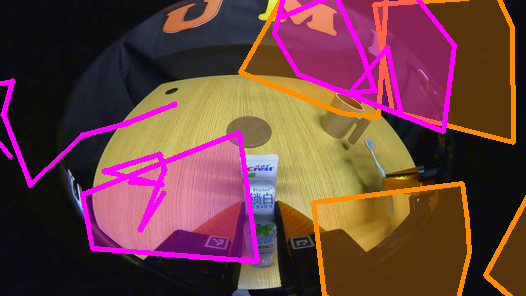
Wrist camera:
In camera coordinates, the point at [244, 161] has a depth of 13 centimeters.
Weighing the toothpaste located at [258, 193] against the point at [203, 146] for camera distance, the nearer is the toothpaste located at [258, 193].
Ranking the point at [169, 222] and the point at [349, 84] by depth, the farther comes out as the point at [349, 84].
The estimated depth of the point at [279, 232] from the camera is 9 centimeters.
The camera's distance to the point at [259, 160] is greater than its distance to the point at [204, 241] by 7 centimeters.
